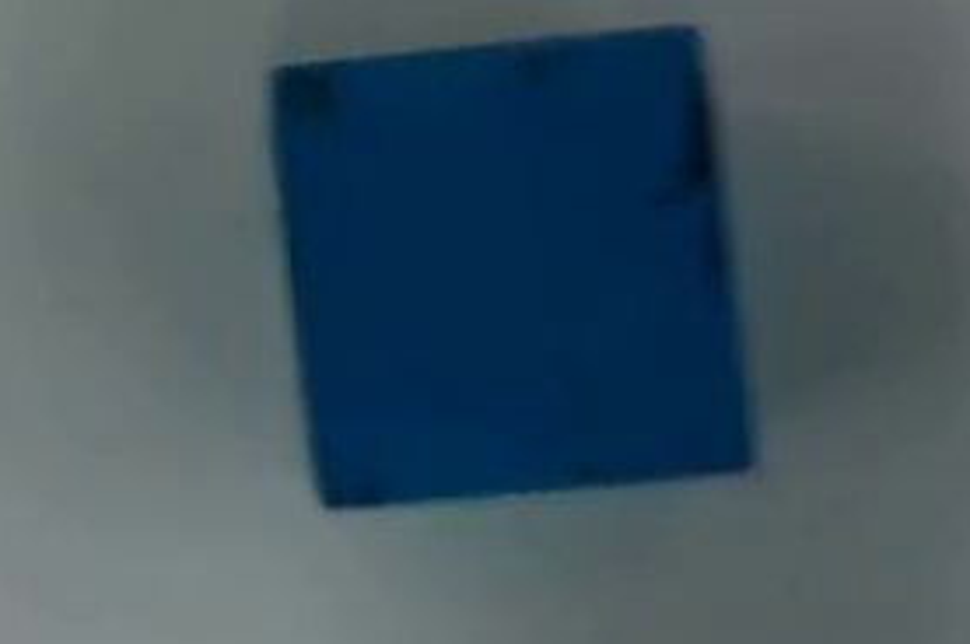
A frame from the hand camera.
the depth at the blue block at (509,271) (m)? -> It's roughly 0.232m from the lens.
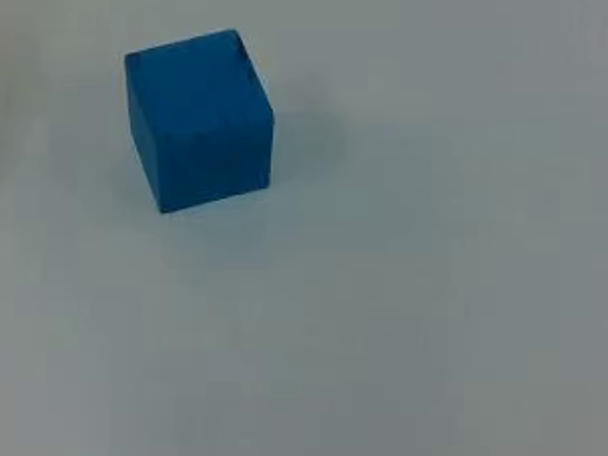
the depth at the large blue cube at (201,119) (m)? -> It's roughly 0.480m from the lens.
